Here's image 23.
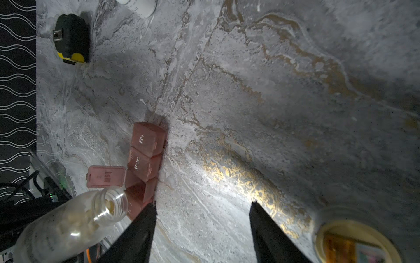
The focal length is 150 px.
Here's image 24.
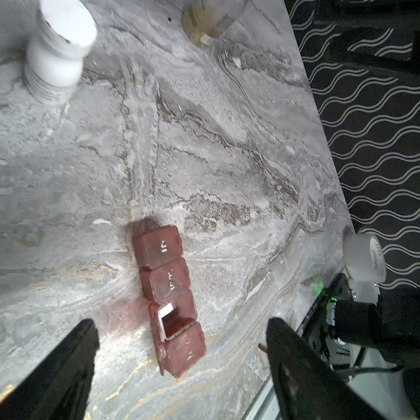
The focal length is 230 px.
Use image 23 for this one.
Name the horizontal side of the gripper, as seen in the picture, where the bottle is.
left
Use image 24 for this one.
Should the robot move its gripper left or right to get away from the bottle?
right
